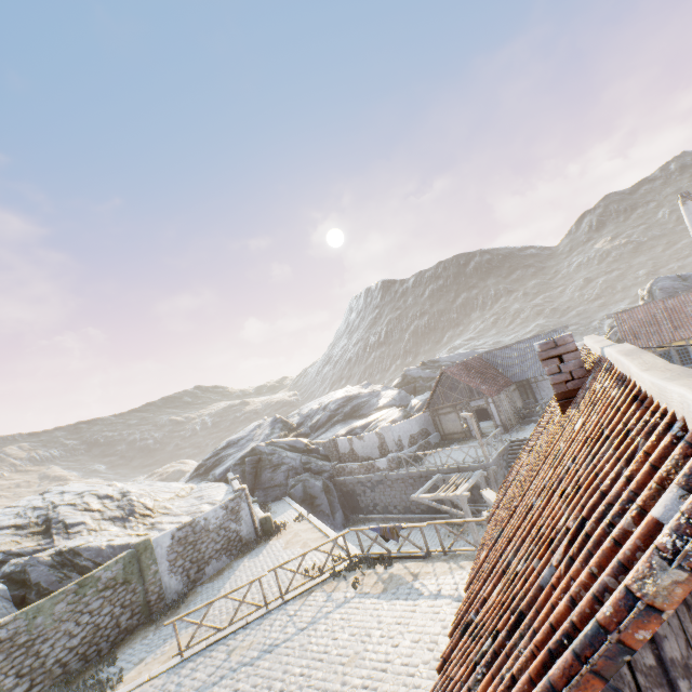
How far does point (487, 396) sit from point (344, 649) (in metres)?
20.1

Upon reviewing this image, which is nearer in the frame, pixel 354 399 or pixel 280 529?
pixel 280 529

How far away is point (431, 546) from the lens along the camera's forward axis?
65.3 feet

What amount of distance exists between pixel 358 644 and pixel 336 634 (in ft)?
3.22

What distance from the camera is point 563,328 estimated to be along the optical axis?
2833 centimetres

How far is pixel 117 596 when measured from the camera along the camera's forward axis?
46.9 feet

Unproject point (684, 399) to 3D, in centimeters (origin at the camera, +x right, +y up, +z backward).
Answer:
(164, -26, -167)

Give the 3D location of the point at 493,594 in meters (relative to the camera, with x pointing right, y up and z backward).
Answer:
(1.56, -2.62, -3.65)

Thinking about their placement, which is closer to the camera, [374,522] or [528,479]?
[528,479]

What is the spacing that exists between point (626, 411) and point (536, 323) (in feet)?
274

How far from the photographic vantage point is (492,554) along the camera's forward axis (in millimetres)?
4781

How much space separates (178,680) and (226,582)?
5828 millimetres

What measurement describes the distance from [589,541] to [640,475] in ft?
1.67

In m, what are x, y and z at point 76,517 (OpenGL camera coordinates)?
(-16.11, -10.23, -20.66)

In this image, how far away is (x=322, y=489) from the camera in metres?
28.1

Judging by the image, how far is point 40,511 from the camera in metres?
21.6

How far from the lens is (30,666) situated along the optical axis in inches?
465

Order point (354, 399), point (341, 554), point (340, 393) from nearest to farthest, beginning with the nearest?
point (341, 554), point (354, 399), point (340, 393)

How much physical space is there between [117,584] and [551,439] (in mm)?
17808

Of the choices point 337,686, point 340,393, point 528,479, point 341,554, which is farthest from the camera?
point 340,393

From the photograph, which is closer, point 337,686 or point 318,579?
point 337,686

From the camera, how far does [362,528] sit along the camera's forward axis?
1406 centimetres

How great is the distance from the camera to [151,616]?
49.0ft
